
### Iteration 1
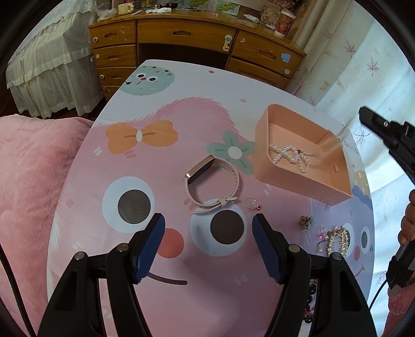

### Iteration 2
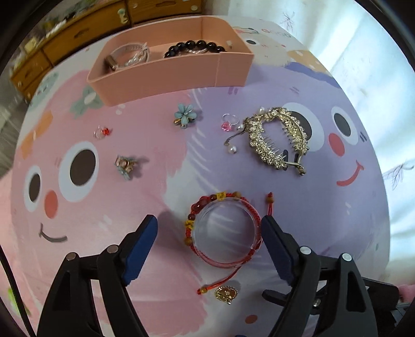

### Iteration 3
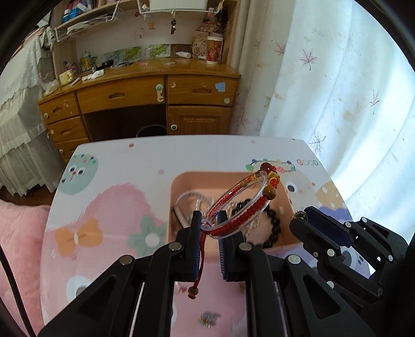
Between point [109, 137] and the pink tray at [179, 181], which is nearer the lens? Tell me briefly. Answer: Looks like the pink tray at [179, 181].
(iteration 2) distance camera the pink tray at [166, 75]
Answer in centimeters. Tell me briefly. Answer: I'd say 13.4 cm.
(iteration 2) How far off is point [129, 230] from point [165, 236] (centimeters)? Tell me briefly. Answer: ~3.3 cm
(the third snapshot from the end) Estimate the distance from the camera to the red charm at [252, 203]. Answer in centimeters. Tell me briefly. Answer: 19.8 cm from the camera.
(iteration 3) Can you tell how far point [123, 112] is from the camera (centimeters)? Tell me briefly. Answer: 98.5 cm from the camera.
